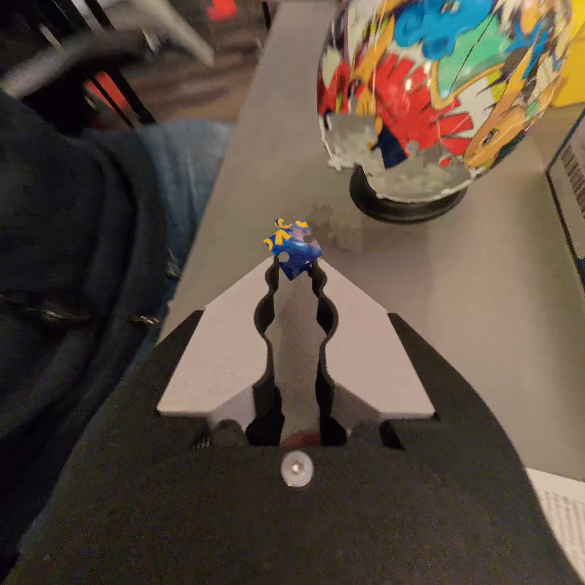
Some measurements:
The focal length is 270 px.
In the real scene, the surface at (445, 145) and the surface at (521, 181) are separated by 0.12 meters, point to point.
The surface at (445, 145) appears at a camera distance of 0.13 meters.
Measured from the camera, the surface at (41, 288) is 0.18 meters away.
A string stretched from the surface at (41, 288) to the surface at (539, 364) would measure 0.30 meters.
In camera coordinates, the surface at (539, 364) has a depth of 0.14 meters.
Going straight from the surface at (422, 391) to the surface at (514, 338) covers 0.12 meters.
